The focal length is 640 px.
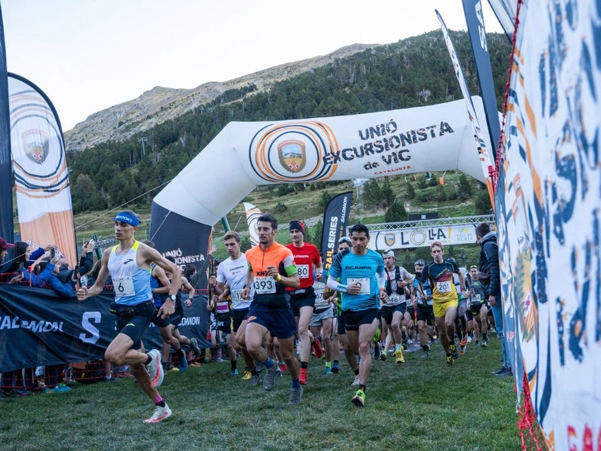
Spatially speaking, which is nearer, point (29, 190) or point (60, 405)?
point (60, 405)

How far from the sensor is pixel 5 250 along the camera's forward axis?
28.0 ft

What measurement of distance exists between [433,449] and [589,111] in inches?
144

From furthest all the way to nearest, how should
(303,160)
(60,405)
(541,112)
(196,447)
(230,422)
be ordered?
(303,160)
(60,405)
(230,422)
(196,447)
(541,112)

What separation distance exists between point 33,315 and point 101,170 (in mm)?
74595

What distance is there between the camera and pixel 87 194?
234 feet

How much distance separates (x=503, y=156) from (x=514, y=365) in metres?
1.47

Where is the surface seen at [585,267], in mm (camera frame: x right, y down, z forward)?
(669, 99, 1479)

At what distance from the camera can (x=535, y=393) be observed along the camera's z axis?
2.66 meters

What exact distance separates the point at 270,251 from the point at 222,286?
106 inches

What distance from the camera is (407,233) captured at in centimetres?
2831

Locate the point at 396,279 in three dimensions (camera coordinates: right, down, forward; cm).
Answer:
(179, 101, 1184)

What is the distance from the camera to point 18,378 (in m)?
9.00

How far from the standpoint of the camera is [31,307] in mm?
8913

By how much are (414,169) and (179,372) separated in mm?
6354

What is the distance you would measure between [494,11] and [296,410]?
422 cm

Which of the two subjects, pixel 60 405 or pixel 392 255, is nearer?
pixel 60 405

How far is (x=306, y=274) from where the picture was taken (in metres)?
8.97

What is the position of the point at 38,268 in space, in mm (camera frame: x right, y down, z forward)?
(-3819, 632, 9344)

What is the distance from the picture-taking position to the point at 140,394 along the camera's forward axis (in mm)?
8281

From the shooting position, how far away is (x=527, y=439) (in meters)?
4.49

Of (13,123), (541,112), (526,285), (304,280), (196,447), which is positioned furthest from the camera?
(13,123)

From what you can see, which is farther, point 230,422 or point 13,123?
point 13,123
